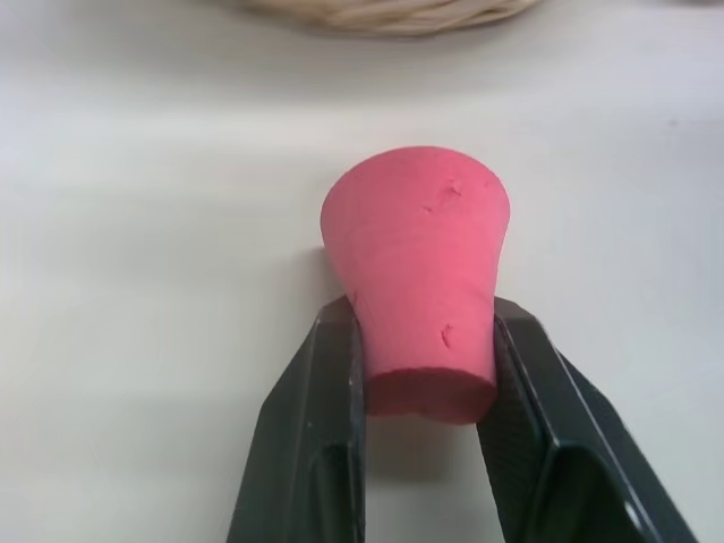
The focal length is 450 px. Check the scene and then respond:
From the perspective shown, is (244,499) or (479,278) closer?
(244,499)

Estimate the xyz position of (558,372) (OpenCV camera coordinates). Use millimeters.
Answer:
(29, 15, 65)

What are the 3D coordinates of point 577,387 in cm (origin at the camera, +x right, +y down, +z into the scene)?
(3.1, 1.7, 6.3)

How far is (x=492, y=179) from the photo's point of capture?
0.096m

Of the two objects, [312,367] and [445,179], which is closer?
[312,367]

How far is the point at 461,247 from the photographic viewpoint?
79 millimetres

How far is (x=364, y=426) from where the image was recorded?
0.205 feet

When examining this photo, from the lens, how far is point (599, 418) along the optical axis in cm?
6.0

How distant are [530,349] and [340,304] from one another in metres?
0.033

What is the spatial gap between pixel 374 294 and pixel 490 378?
0.023 meters

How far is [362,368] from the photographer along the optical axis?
70 millimetres

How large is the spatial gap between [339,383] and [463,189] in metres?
0.047

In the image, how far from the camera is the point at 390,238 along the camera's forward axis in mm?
80

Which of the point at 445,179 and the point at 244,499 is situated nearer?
the point at 244,499

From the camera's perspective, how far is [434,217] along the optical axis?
0.265ft

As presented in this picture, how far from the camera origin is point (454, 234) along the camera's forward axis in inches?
3.15

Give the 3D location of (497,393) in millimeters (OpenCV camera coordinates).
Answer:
(21, 19, 69)

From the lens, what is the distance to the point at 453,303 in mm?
72

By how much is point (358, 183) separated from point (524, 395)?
0.053m

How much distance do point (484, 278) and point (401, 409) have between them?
28 millimetres
